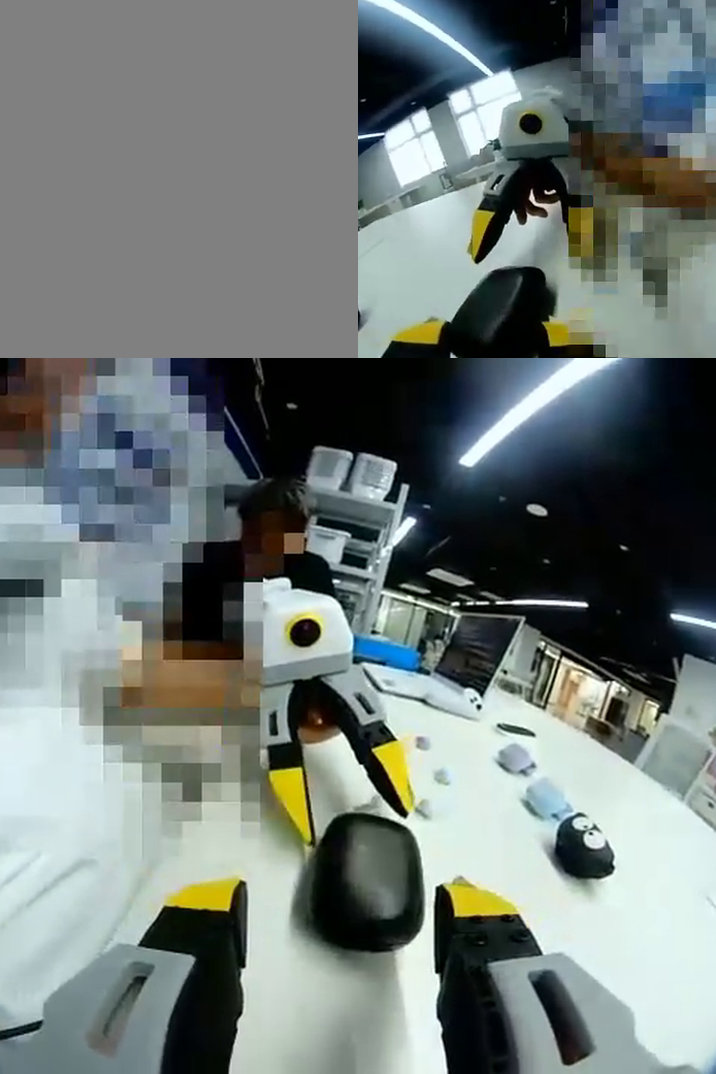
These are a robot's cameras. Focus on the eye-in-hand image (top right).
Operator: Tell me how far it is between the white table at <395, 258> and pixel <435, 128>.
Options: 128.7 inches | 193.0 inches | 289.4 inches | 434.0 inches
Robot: 193.0 inches
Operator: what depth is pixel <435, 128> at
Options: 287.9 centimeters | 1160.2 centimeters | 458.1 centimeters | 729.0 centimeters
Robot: 458.1 centimeters
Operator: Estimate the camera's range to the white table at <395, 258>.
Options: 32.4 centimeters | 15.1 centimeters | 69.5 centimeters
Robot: 32.4 centimeters
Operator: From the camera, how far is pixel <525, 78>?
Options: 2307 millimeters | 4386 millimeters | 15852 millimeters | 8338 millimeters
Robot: 4386 millimeters
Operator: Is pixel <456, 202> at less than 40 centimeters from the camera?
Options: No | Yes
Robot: No
